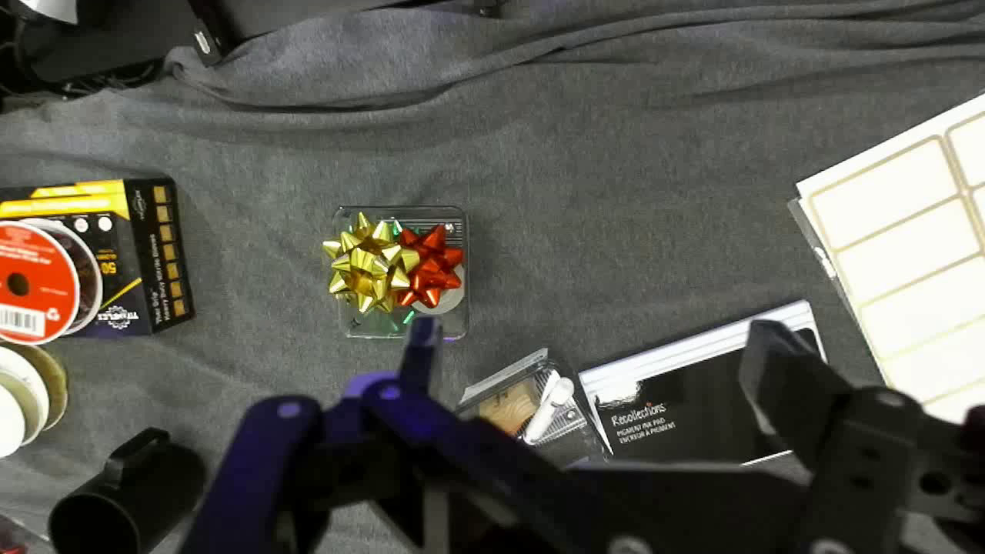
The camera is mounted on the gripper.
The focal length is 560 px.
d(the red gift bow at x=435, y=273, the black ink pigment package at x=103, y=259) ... 28.4 centimetres
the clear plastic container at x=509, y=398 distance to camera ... 46.8 centimetres
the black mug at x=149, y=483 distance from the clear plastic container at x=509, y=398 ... 32.7 centimetres
